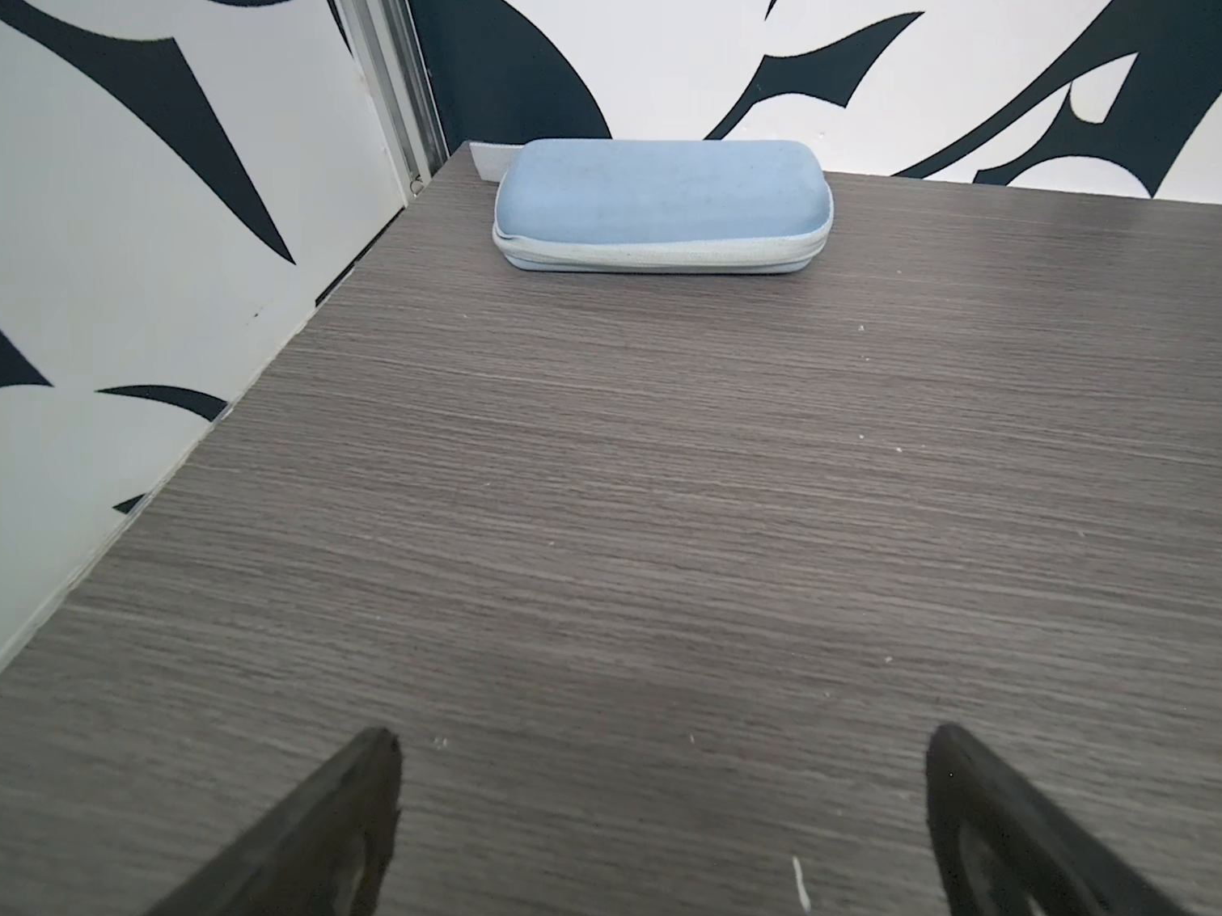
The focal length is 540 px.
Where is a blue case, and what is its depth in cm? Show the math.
Pixel: (601, 204)
Edges: (496, 204), (833, 207)
Apparent size = √((833 - 496)² + (207 - 204)²) = 337 px
Real size ≈ 17.0 cm
Distance from the camera = focal length · real size / apparent size = 540 · 17.0 / 337 = 27.2 cm
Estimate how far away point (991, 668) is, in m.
0.16
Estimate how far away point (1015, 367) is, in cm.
24.6
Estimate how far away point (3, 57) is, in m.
0.20
